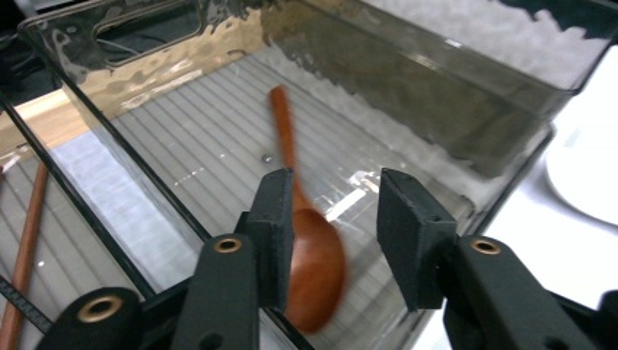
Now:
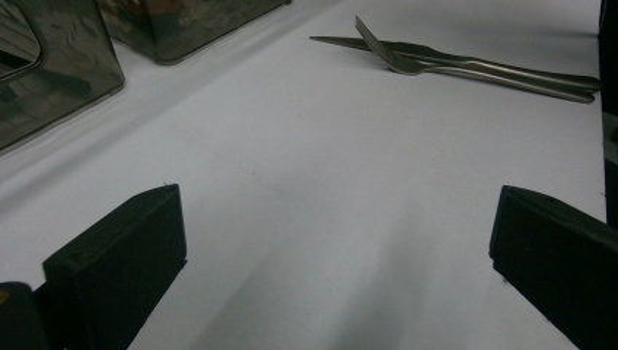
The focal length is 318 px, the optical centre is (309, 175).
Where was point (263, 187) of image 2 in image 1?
out of view
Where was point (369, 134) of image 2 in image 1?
out of view
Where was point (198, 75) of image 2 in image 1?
out of view
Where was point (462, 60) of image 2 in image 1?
out of view
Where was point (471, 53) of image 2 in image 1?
out of view
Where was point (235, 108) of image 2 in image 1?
out of view
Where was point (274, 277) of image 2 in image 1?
out of view
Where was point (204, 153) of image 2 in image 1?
out of view
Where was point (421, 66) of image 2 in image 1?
out of view
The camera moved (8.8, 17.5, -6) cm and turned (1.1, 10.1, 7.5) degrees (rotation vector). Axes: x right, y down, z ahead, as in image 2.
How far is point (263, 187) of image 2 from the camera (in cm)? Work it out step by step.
Same point in image 1: out of view, so can't triangulate
Depth by eye ≈ 15.4 cm
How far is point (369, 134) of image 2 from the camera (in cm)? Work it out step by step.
Same point in image 1: out of view, so can't triangulate
Depth by eye ≈ 18.6 cm
